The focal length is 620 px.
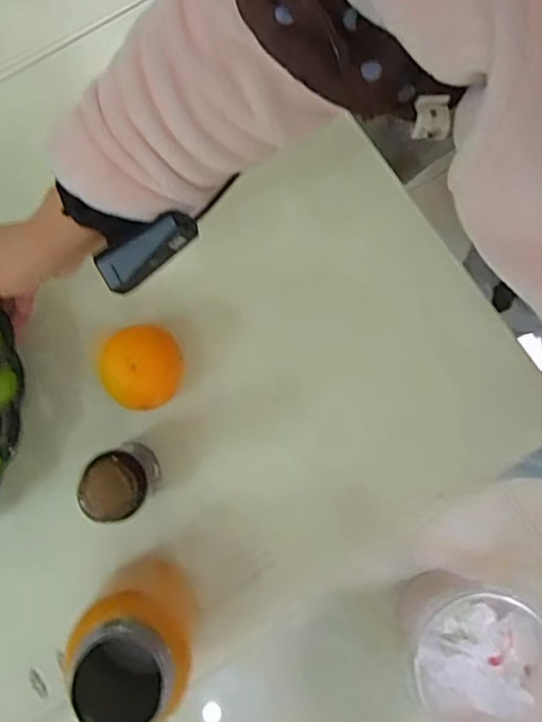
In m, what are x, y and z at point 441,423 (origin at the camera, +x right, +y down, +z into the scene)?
(0.147, 0.047, 0.582)

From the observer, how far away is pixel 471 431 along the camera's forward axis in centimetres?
57.9

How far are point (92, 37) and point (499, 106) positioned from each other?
1.590 ft

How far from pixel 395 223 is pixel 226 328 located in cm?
19.3

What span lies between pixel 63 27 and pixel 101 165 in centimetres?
37.3

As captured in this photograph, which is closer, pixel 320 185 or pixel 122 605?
pixel 122 605

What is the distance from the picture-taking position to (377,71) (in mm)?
251

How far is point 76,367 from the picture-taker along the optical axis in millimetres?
557

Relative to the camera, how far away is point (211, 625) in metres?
0.519

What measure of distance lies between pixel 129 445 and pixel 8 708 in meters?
0.221

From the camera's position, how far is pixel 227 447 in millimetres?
570

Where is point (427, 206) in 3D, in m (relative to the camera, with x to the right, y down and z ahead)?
(0.149, -0.155, 0.594)

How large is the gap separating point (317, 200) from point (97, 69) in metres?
0.269

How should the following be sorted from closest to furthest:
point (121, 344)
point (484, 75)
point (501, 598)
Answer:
1. point (484, 75)
2. point (121, 344)
3. point (501, 598)

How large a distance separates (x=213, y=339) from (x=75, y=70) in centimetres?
31.3

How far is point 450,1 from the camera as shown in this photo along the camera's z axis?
0.655 feet

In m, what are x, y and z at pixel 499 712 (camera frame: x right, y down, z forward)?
(0.338, 0.512, 1.094)

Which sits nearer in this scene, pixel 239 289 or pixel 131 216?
pixel 131 216

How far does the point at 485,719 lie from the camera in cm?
109.9

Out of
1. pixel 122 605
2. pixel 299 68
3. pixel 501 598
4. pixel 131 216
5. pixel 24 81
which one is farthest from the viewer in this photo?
pixel 501 598

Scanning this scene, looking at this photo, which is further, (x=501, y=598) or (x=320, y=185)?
(x=501, y=598)

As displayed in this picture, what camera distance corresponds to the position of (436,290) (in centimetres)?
60.2

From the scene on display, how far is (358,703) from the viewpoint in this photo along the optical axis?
3.575 ft
